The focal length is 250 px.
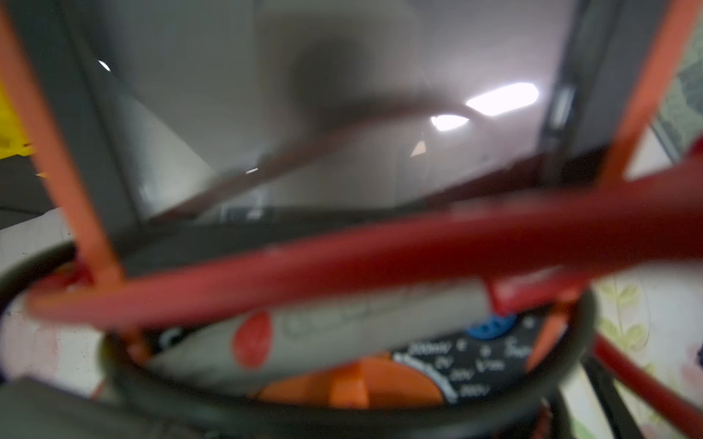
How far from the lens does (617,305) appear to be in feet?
0.981

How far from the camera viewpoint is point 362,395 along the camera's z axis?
2.60 inches

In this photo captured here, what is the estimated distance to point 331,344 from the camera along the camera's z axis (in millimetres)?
72

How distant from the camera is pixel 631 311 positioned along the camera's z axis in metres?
0.298

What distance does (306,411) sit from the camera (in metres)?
0.068

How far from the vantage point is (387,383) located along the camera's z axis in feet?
0.254

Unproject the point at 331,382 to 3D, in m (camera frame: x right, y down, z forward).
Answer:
(-0.004, 0.045, 0.070)

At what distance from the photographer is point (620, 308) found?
29.9 cm

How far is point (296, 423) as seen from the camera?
6.6 cm

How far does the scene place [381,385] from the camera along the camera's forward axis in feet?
0.254
